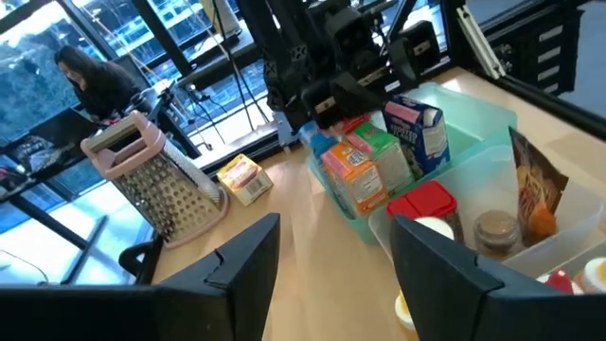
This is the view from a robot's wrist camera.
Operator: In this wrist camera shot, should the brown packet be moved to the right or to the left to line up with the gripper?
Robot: left
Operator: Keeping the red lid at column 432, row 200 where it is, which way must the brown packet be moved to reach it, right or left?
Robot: left
